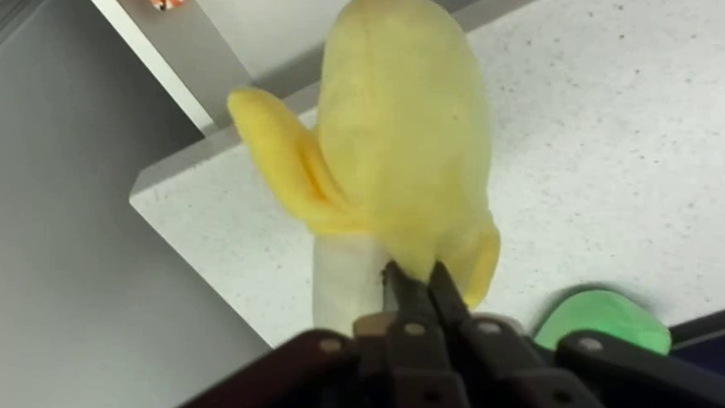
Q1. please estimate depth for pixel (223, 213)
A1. 36.6 centimeters.

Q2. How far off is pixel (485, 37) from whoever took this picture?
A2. 29.1 centimeters.

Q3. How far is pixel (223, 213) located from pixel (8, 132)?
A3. 16.0 centimeters.

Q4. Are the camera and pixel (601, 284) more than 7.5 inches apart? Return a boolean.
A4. True

